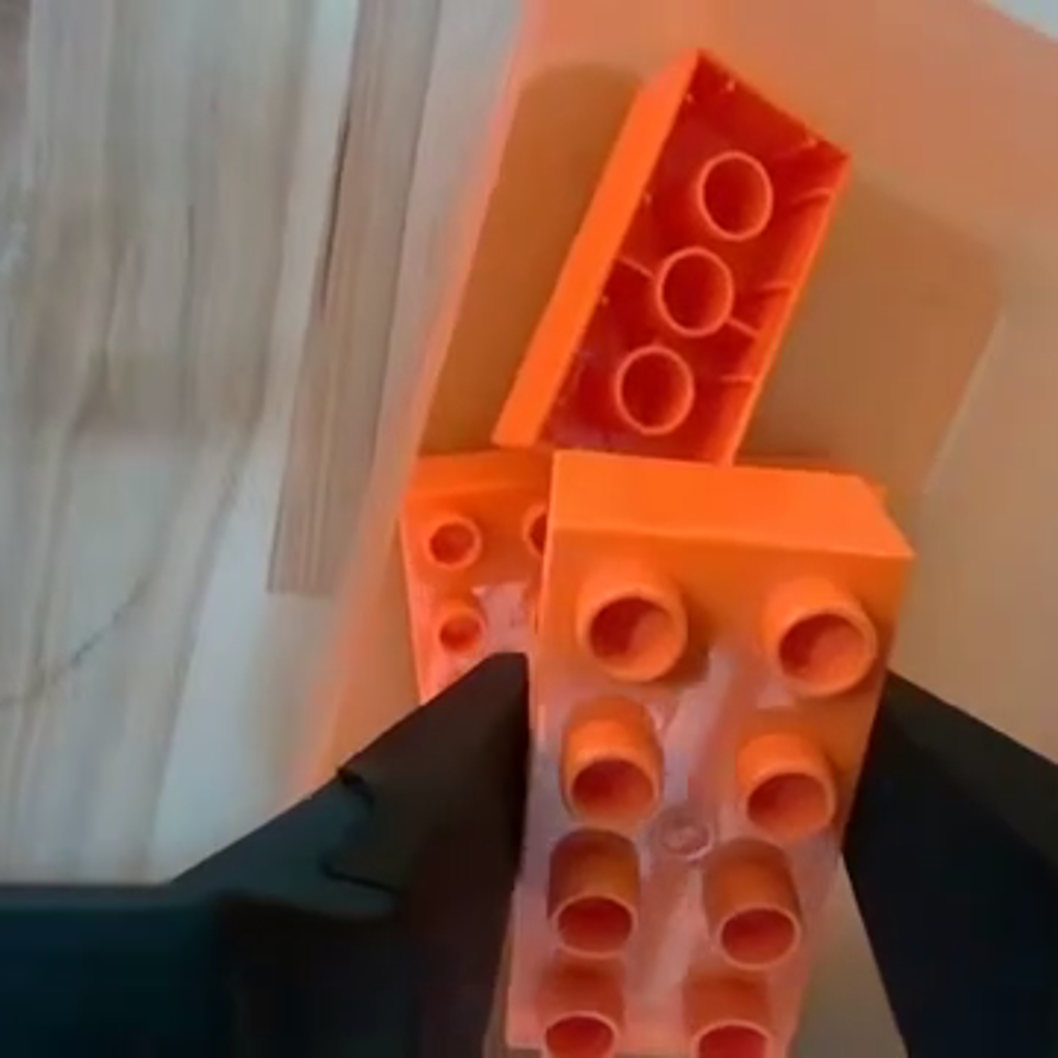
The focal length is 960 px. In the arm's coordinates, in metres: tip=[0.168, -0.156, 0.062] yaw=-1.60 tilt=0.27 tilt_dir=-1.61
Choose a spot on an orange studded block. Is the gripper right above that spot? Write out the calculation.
Orange studded block: pixel (642, 371)
Going straight down, the gripper lands at: (688, 703)
Gap right in the image ≈ 0.010 m (measured parallel to the ground, though from here the point appears left of the landing spot)
Gap up in the image ≈ 0.028 m
Image right, in the arm's axes = (cos(yaw), sin(yaw)) = (cos(-1.60), sin(-1.60)) = (-0.029, -1.000)
Image up, in the arm's axes = (-sin(yaw), cos(yaw)) = (1.000, -0.029)
Move = gap right × image right + gap up × image up = 0.010 × (-0.029, -1.000) + 0.028 × (1.000, -0.029) = (0.028, -0.011) m
New position = tip + move = (0.168, -0.156) + (0.028, -0.011) = (0.196, -0.167) m
Length of the move = √(0.028² + (-0.011)²) = 0.030 m
Lined up (within 0.02 m)? 0.030 ≥ 0.02, so no
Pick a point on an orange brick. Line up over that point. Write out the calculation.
Orange brick: pixel (471, 527)
Going straight down, the gripper lands at: (688, 703)
Gap right in the image ≈ -0.017 m
Gap up in the image ≈ 0.006 m
Image right, in the arm's axes = (cos(yaw), sin(yaw)) = (cos(-1.60), sin(-1.60)) = (-0.029, -1.000)
Image up, in the arm's axes = (-sin(yaw), cos(yaw)) = (1.000, -0.029)
Move = gap right × image right + gap up × image up = -0.017 × (-0.029, -1.000) + 0.006 × (1.000, -0.029) = (0.006, 0.017) m
New position = tip + move = (0.168, -0.156) + (0.006, 0.017) = (0.174, -0.139) m
Length of the move = √(0.006² + 0.017²) = 0.018 m
Lined up before the move (within 0.02 m)? 0.018 < 0.02, so yes
